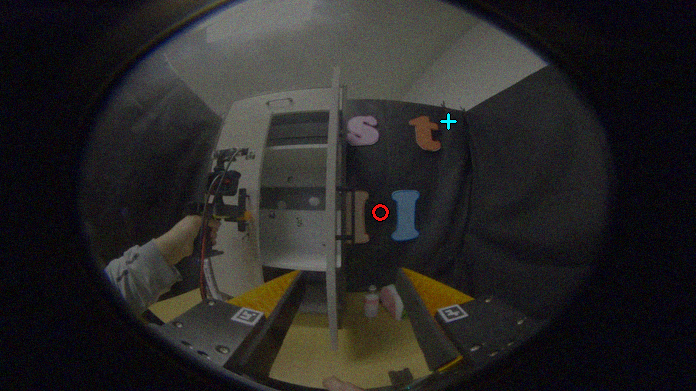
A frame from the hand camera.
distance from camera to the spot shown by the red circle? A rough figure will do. 93 centimeters
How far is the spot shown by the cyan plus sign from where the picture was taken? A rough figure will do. 94 centimeters
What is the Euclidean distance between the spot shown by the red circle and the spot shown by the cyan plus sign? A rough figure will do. 85 centimeters
